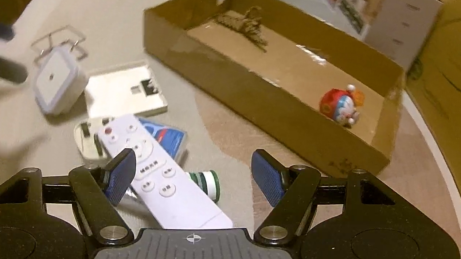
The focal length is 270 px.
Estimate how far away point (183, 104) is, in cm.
31.5
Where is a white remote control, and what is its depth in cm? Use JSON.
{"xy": [178, 204], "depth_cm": 17.6}
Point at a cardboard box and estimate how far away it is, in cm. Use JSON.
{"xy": [276, 87], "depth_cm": 25.4}
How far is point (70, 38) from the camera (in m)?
0.388
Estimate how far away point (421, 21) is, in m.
0.317
